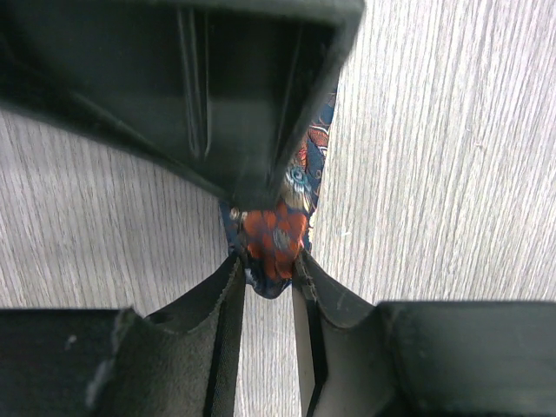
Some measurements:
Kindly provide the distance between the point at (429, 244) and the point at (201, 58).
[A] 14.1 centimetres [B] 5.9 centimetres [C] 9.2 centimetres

[A]

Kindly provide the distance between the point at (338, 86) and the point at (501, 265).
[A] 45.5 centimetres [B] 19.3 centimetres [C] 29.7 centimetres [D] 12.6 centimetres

[D]

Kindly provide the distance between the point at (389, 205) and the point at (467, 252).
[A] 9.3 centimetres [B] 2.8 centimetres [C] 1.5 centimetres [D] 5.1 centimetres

[D]

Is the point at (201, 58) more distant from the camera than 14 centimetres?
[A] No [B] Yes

[A]

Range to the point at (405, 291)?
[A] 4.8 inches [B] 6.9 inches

[B]

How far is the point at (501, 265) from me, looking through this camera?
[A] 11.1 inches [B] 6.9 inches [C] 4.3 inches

[B]

